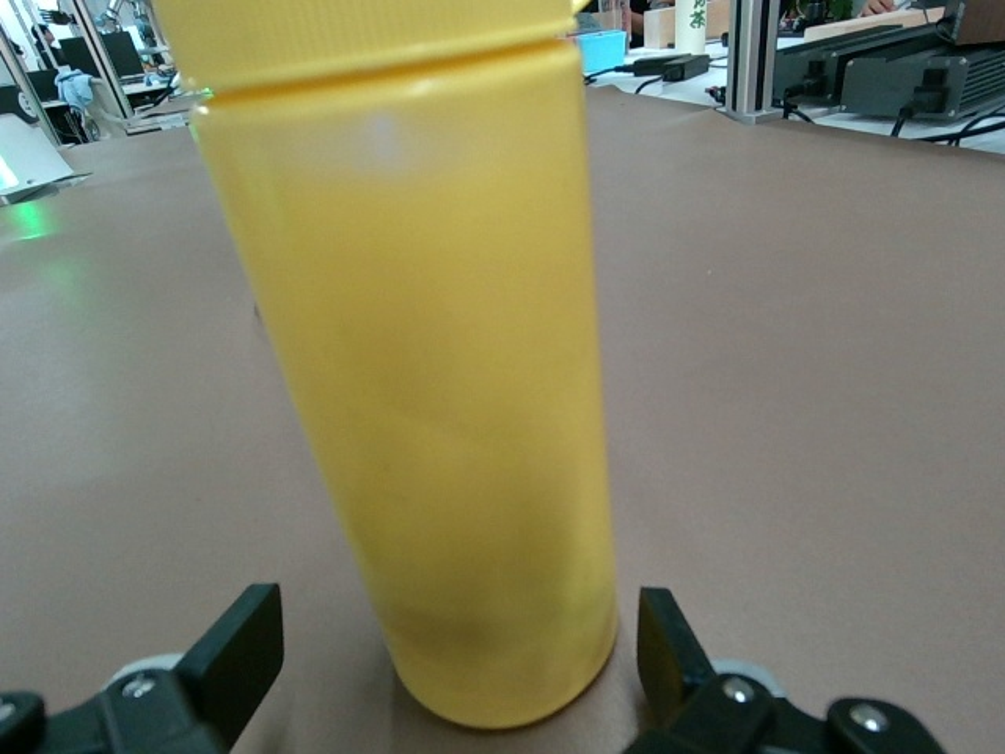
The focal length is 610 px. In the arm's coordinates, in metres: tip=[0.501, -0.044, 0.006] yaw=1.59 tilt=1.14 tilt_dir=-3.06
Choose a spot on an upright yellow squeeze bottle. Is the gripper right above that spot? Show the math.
Upright yellow squeeze bottle: at (424, 393)
Going straight down, the gripper lands at: (474, 627)
Offset right in the picture: about 0.009 m (measured in the arm's xy plane; from this camera angle, the point appears left of the landing spot)
Offset up in the picture: about -0.026 m (measured in the arm's xy plane; from this camera angle, the point appears above the landing spot)
Picture right, in the arm's axes = (cos(yaw), sin(yaw)) = (cos(1.59), sin(1.59)) = (-0.019, 1.000)
Picture up, in the arm's axes = (-sin(yaw), cos(yaw)) = (-1.000, -0.019)
Move = offset right * picture right + offset up * picture up = 0.009 * (-0.019, 1.000) + (-0.026) * (-1.000, -0.019) = (0.026, 0.009) m
New position = tip + move = (0.501, -0.044) + (0.026, 0.009) = (0.527, -0.035) m
Length of the move = sqrt(0.026^2 + 0.009^2) = 0.028 m
Lined up (within 0.02 m)? 0.028 >= 0.02, so no
